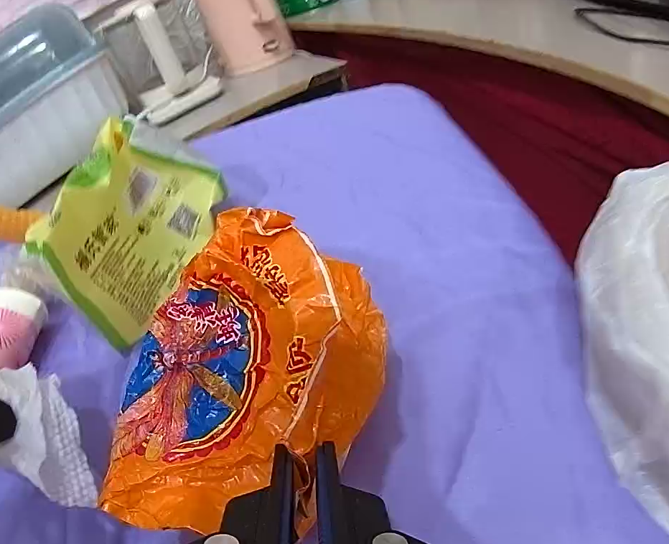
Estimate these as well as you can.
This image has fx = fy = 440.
Prompt: Which sits closer to the camera, the orange snack wrapper at 246,370 or the spot at 527,86, in this frame?
Response: The orange snack wrapper at 246,370.

Prompt: Could you estimate how far the worktop at 447,270 is from the camera in cm?
Response: 24.1 cm.

Prompt: Can you tell how far the spot at 152,375 is from the camera in cm?
Response: 15.1 cm.

Prompt: The spot at 332,501 — depth in cm?
Response: 8.3 cm.

